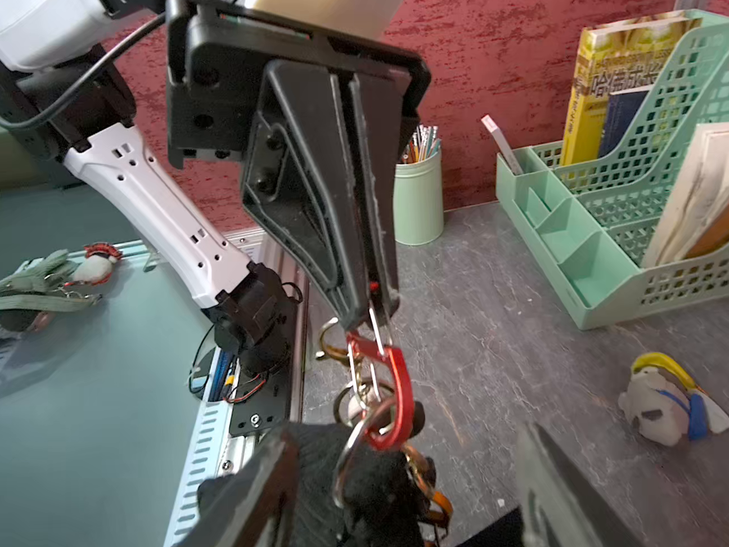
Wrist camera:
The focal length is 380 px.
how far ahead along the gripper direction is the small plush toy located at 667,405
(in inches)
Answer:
8.2 in.
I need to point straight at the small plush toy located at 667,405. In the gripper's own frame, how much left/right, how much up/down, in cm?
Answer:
26.7 cm to the right, then 22.9 cm down.
